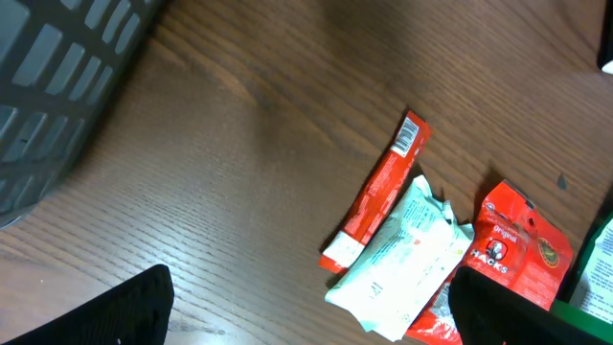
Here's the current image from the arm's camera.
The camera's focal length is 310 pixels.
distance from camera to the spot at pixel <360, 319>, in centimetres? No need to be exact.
I'd say 27 centimetres.

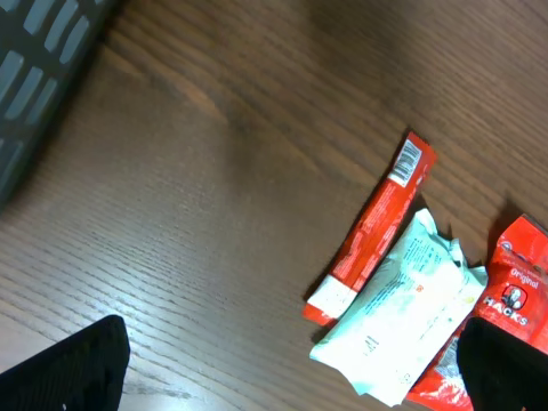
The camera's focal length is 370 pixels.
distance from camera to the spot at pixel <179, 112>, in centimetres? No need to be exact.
I'd say 25 centimetres.

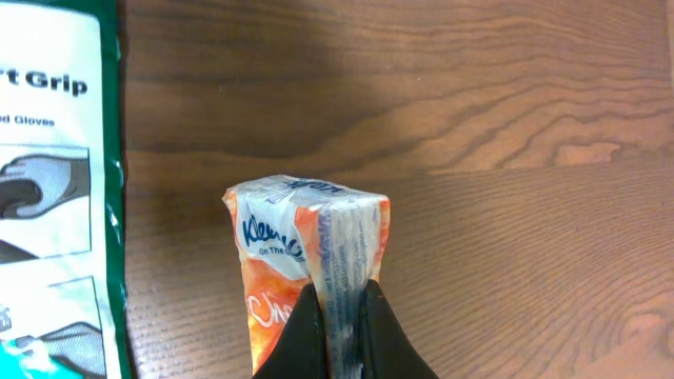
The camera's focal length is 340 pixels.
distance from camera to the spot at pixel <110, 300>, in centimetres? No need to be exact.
I'd say 13 centimetres.

